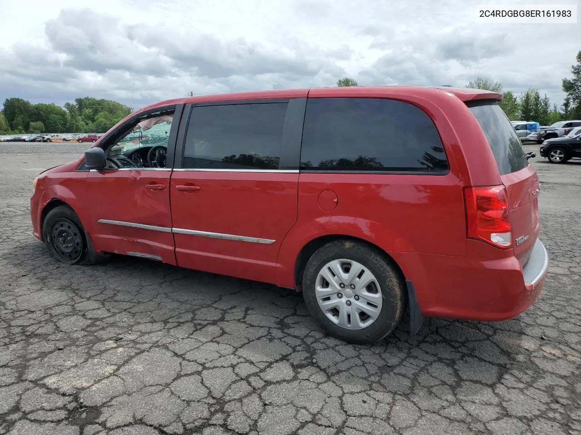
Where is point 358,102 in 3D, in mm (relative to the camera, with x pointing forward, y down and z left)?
(3189, -801, -470)

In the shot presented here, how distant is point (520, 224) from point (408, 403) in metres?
1.35

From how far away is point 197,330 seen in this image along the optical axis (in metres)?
3.48

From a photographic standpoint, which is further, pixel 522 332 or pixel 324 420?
pixel 522 332

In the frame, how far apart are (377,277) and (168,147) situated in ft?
7.23

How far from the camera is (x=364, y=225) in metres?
3.03

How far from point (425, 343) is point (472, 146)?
1428mm

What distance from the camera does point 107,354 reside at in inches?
122

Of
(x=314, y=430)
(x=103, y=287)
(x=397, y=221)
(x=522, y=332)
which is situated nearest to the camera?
(x=314, y=430)

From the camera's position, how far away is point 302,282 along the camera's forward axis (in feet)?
11.2

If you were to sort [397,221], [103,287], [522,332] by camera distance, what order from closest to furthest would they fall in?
[397,221]
[522,332]
[103,287]

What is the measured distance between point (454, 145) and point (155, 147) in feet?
9.80

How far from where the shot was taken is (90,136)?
63375mm

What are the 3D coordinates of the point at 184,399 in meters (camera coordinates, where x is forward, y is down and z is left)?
(2.60, 1.03, 0.60)

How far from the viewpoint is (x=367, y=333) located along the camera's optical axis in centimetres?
316

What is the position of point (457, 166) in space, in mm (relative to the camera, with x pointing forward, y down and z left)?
(2764, -310, -1002)

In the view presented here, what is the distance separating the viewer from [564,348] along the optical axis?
10.5ft

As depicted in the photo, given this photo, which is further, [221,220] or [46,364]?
[221,220]

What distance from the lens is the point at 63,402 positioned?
258cm

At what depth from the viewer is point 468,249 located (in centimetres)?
275

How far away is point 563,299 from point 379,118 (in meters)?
2.49

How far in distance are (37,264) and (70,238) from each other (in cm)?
52
